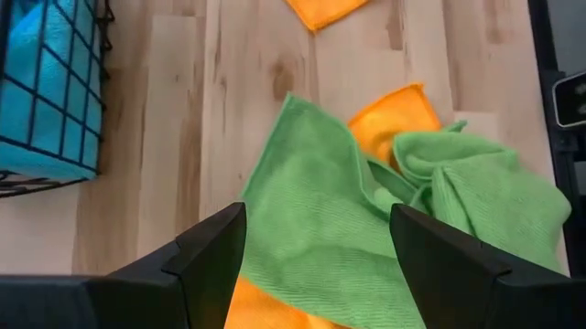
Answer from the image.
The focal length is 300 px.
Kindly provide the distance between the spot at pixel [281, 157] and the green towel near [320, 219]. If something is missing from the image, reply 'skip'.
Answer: 0.057 m
